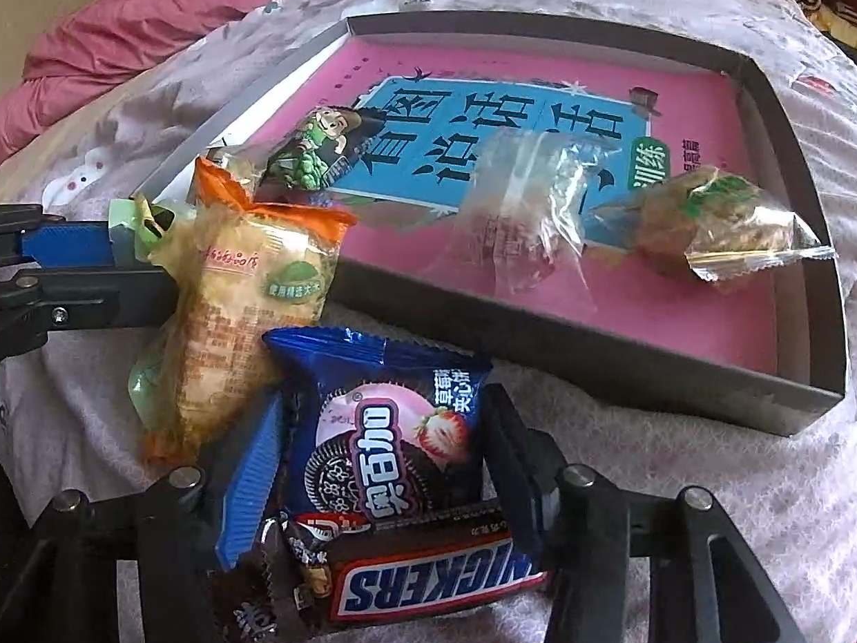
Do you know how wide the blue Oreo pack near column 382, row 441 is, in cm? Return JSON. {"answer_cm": 4.7}
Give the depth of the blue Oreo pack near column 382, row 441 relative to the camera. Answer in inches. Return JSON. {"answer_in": 3.9}
